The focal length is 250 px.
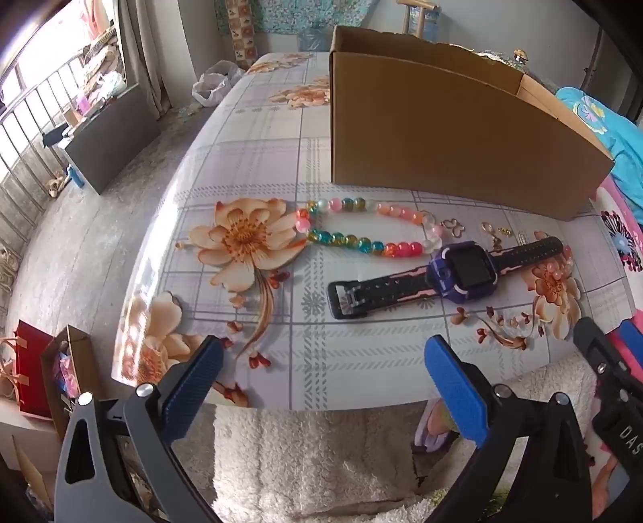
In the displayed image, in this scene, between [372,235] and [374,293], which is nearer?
[374,293]

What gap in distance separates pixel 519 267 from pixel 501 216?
0.058m

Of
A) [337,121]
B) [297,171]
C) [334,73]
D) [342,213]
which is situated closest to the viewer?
[334,73]

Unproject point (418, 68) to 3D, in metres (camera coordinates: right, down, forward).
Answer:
(0.064, -0.134, 0.113)

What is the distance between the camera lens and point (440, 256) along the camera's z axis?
15.7cm

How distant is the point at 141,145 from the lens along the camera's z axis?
1.082 metres

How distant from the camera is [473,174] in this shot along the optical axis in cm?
17.7

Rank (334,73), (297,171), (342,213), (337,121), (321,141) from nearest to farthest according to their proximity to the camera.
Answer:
(334,73) → (337,121) → (342,213) → (297,171) → (321,141)

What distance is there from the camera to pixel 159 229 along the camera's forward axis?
18.2cm

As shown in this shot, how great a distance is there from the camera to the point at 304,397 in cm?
12.8

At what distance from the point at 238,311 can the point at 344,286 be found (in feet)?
0.230

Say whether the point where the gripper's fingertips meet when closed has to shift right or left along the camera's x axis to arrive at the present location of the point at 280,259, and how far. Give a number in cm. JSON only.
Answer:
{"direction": "left", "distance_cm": 2.8}

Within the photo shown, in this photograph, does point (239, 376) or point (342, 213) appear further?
point (342, 213)

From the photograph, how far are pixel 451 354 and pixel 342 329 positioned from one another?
72 millimetres

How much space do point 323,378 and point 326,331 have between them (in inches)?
1.12

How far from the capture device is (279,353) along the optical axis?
0.457 feet

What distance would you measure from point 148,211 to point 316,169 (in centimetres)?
98.5

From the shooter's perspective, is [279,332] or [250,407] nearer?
[250,407]

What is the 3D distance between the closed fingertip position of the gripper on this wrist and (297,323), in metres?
0.023

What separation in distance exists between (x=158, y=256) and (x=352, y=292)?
154 millimetres

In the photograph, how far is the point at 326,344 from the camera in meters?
0.142

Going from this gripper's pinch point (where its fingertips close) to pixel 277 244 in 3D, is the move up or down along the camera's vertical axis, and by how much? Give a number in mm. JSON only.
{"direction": "up", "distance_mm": 54}

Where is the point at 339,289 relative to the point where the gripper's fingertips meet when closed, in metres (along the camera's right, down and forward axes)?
(0.011, -0.023, 0.027)

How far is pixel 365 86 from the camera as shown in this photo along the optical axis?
131 mm

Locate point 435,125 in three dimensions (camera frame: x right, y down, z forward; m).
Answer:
(0.087, -0.111, 0.150)

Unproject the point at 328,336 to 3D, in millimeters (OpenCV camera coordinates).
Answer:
(4, 39, 145)

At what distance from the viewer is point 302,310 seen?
0.152 meters
